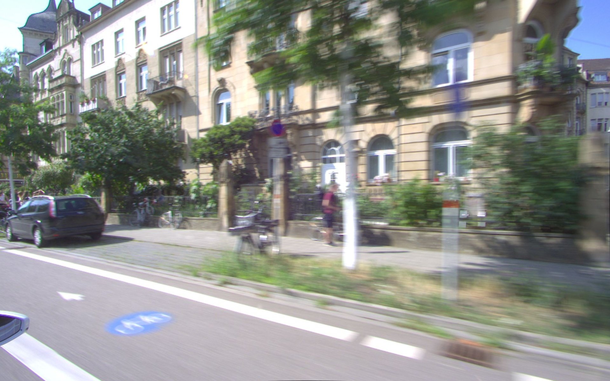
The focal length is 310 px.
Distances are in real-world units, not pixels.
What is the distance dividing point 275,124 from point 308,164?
8.84 metres

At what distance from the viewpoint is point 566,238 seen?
6332 millimetres

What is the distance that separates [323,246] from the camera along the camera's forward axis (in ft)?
27.2

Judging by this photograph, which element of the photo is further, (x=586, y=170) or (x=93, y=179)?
(x=93, y=179)

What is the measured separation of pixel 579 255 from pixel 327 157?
439 inches

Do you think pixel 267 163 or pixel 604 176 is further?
pixel 267 163

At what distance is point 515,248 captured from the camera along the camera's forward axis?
6781 millimetres

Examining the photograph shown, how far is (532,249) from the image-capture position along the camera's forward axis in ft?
21.7

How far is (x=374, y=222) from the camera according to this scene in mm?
8605

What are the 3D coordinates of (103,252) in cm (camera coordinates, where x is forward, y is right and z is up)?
(835, -541, -145)

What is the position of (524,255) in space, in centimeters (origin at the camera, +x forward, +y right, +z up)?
(667, 468, -121)

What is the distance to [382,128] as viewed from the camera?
1425cm

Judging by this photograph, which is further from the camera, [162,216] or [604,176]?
[162,216]

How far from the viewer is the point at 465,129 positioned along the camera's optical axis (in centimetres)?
1252

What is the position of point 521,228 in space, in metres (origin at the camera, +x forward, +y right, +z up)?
(7.10, 4.92, -0.70)

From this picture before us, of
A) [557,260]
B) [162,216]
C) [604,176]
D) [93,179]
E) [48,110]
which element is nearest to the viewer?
[604,176]

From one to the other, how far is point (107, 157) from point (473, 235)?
1507 cm

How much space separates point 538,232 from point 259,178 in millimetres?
13584

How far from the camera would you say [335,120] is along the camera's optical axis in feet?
19.8

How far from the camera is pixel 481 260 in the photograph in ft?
22.1

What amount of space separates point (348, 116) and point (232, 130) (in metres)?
12.2

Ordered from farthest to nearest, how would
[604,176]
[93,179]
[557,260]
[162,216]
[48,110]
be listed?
[93,179], [48,110], [162,216], [557,260], [604,176]

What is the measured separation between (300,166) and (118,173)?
29.0ft
